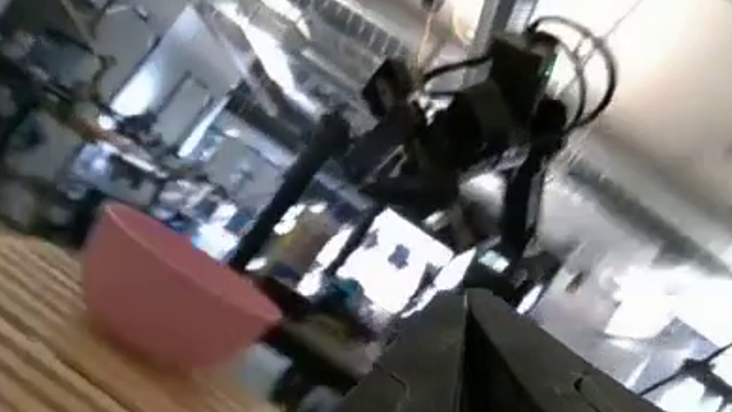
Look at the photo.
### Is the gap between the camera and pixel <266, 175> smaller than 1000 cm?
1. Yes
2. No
1. Yes

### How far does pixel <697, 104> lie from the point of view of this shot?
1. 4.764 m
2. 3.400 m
2. 3.400 m

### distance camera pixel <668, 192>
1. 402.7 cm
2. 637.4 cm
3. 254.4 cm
1. 402.7 cm

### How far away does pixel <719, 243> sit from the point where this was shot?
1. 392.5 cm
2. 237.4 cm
1. 392.5 cm

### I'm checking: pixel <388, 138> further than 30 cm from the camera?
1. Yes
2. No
1. Yes

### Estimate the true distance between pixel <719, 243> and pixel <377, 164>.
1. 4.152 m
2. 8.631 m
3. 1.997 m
1. 4.152 m

